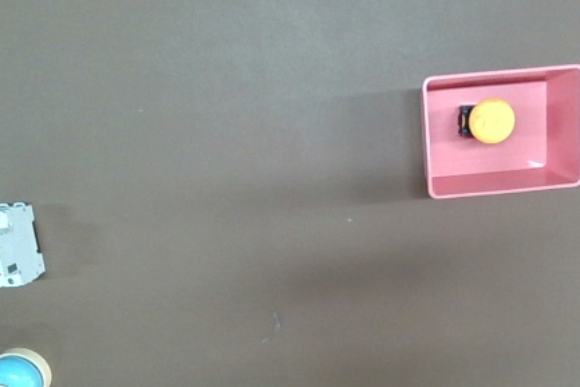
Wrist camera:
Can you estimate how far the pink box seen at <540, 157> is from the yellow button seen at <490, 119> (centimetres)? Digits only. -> 12.0
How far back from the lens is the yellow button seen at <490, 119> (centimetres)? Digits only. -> 44.6
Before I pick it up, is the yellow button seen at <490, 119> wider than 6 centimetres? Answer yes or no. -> no
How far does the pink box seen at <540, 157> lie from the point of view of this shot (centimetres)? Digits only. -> 53.8
